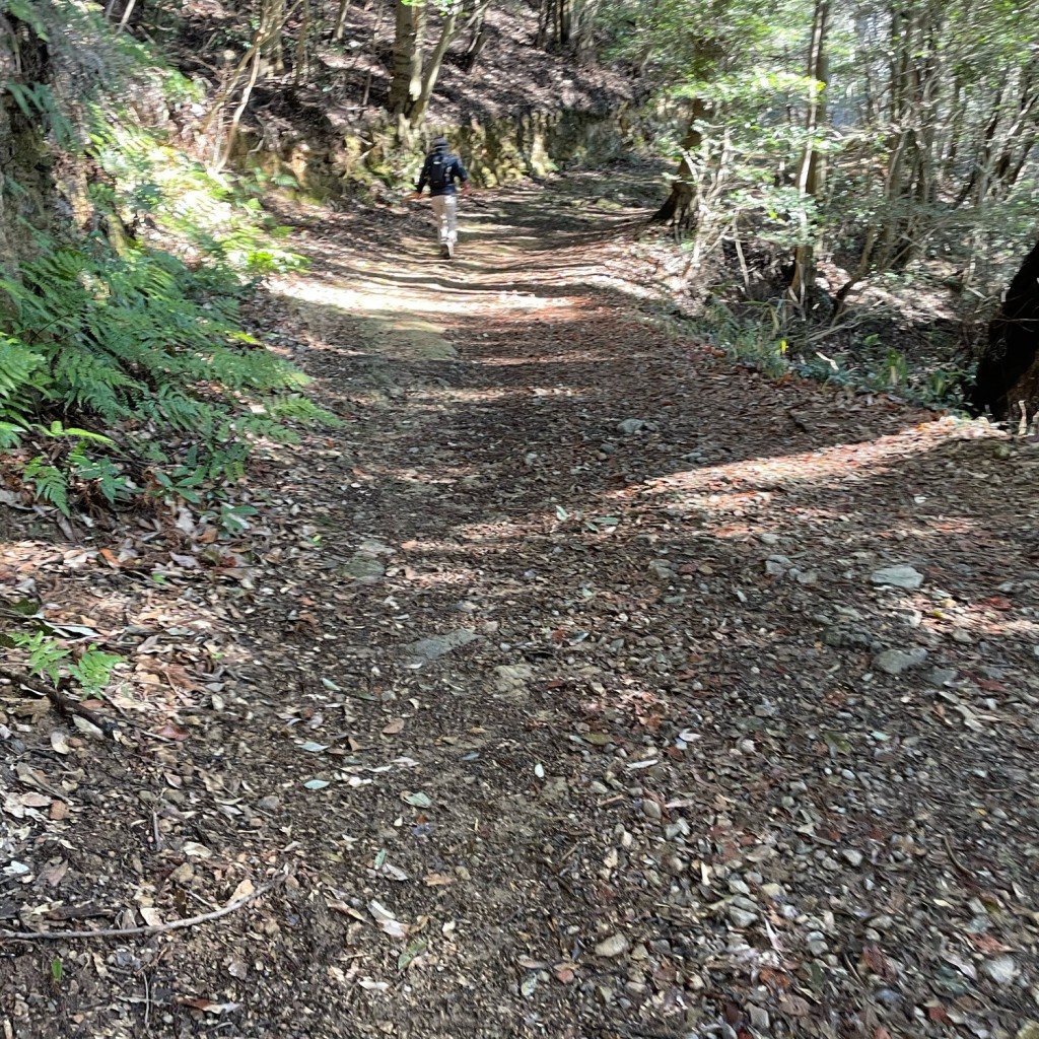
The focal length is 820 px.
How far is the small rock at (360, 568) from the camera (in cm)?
470.7
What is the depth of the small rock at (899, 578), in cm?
443.0
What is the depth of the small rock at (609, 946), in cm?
262.3
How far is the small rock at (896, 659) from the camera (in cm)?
378.9
